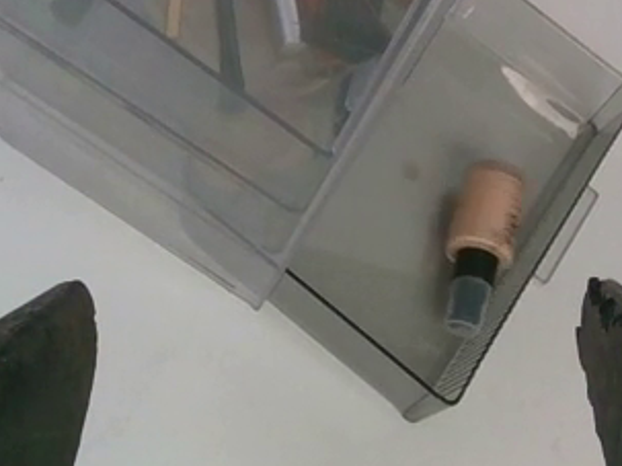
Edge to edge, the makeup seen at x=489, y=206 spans 38mm.
